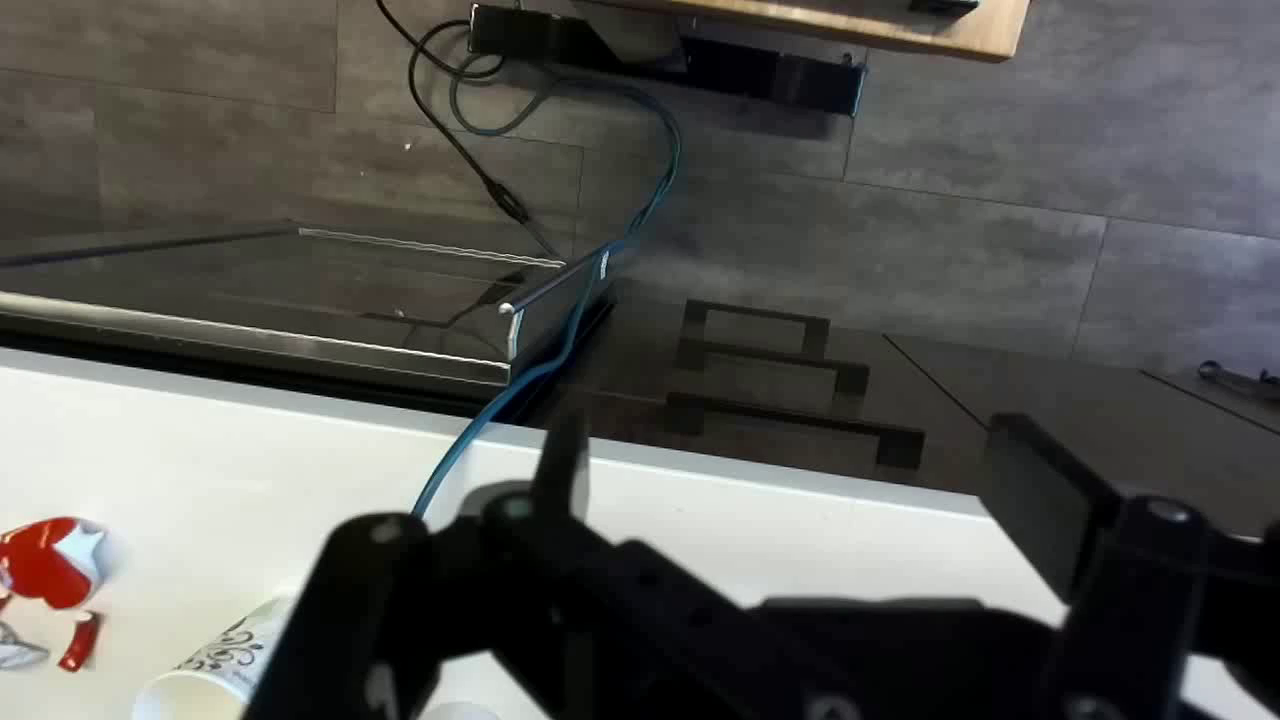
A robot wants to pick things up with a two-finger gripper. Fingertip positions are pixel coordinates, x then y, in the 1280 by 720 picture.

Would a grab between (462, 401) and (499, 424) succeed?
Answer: No

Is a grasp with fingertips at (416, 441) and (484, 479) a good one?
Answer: Yes

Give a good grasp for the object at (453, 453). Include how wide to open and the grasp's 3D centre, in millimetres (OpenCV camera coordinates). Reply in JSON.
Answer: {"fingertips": [[433, 447], [470, 470]], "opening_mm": 30, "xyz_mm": [-136, 67, 517]}

